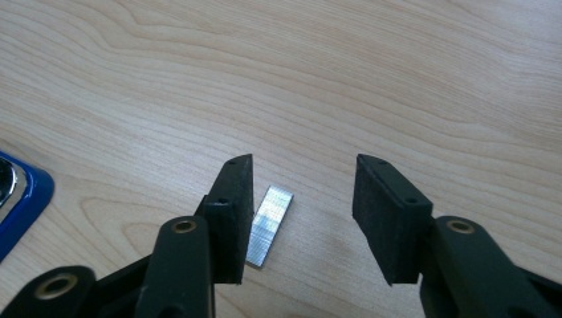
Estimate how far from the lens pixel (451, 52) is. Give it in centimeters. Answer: Estimated at 17.8 cm.
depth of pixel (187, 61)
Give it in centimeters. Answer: It's 18.3 cm away.
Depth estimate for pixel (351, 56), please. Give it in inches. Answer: That's 7.1 in.
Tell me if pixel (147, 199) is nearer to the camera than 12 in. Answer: Yes.
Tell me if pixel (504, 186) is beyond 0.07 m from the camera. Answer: Yes.
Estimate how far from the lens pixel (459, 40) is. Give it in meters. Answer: About 0.182 m.
